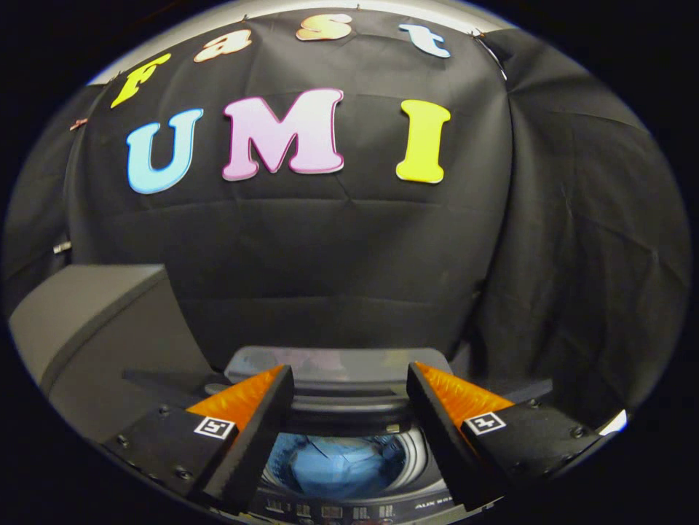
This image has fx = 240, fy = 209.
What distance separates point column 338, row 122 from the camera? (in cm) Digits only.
57.7
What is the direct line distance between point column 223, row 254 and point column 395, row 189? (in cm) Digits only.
59.8
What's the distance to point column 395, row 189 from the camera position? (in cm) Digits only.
68.2
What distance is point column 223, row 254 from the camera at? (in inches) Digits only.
27.1
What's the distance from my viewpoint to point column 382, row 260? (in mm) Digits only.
770
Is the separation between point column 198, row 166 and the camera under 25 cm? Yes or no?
No
